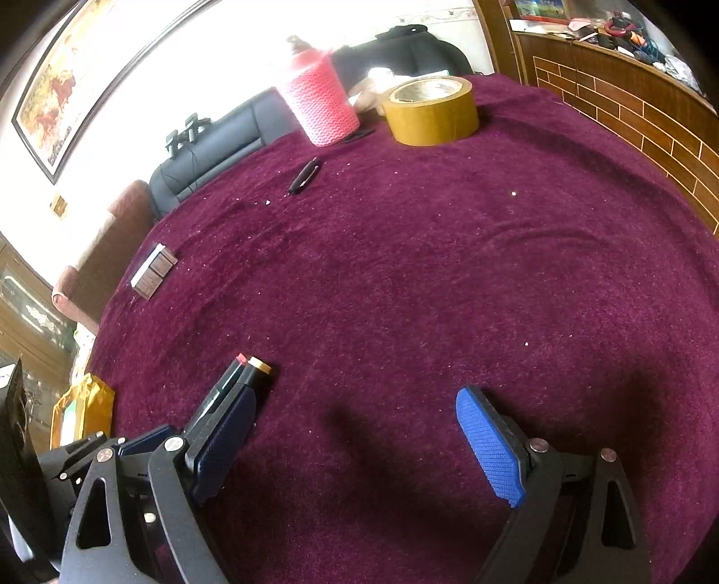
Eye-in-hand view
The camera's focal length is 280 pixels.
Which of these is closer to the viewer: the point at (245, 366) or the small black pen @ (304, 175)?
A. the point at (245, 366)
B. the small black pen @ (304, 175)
A
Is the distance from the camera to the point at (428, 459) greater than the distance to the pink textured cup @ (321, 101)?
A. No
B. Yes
A
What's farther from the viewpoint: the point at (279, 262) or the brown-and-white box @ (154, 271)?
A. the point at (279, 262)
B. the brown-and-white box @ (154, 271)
B
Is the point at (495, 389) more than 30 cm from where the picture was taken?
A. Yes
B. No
B
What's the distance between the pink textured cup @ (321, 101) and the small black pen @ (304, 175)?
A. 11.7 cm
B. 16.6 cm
A
